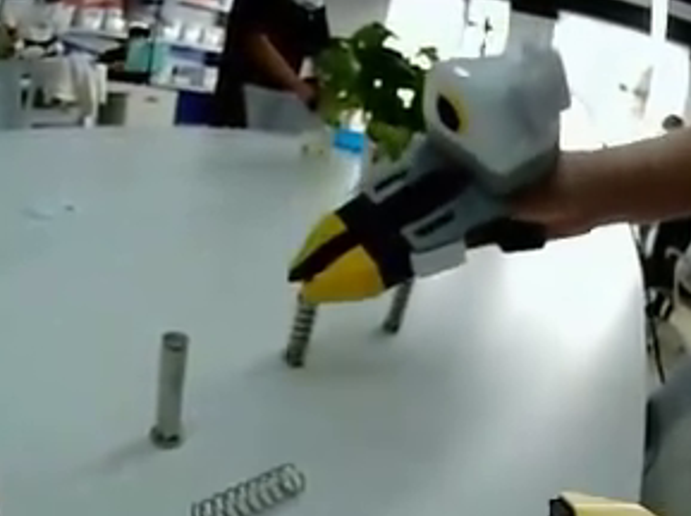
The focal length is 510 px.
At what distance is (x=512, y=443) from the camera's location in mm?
293

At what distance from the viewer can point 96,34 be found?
13.295 feet

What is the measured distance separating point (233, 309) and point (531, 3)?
5.00 metres

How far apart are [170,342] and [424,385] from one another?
0.626 ft

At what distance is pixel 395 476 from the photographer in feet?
0.79

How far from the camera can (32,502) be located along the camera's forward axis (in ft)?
0.52

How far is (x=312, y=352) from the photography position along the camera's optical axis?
0.34m

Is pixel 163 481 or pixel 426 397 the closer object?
pixel 163 481

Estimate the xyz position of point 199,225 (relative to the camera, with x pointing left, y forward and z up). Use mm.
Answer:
(161, 547, 37)

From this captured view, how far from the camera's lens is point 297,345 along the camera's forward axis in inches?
12.44

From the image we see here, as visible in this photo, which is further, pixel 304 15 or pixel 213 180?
pixel 304 15

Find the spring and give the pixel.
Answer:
(245,500)

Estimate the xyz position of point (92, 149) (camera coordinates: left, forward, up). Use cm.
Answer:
(46.7, 84.8, 21.1)

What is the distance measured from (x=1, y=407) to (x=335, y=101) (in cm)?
88.4

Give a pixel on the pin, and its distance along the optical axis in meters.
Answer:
[170, 390], 0.212 meters

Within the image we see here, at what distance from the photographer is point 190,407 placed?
0.25 m

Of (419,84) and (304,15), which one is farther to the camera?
(304,15)

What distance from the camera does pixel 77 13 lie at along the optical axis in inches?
158.45

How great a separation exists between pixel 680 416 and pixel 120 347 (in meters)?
0.44
